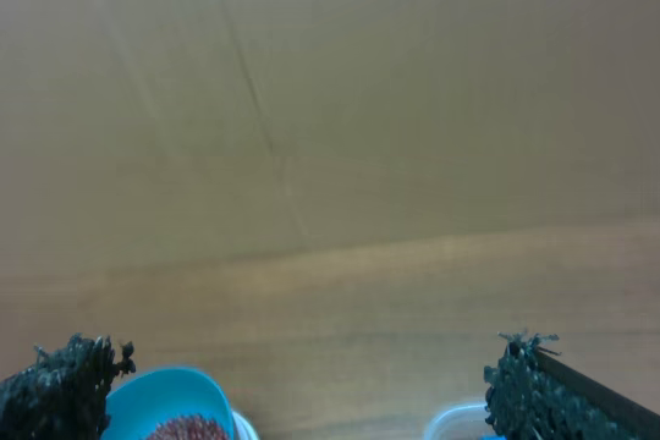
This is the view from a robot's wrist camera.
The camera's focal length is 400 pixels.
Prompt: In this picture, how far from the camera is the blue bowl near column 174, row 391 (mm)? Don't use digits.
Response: three hundred eighty-nine millimetres

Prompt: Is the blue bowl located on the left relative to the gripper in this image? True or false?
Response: true

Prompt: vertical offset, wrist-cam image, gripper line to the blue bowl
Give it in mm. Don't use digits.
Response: down two hundred forty-six millimetres

